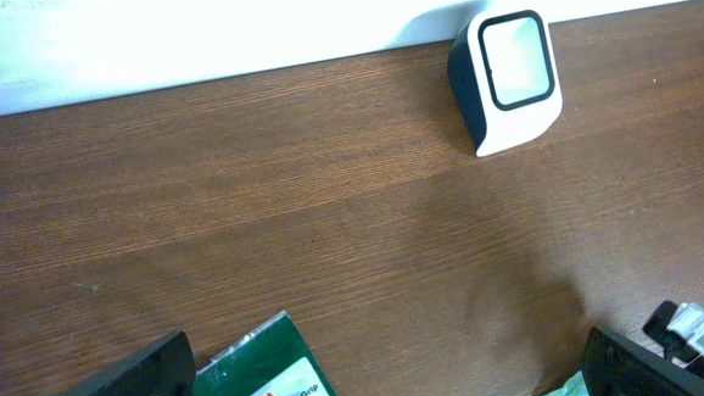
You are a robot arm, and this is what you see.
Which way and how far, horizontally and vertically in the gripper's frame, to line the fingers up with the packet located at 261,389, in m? 0.111m left, 0.213m down
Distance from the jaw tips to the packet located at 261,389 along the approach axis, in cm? About 16.5cm
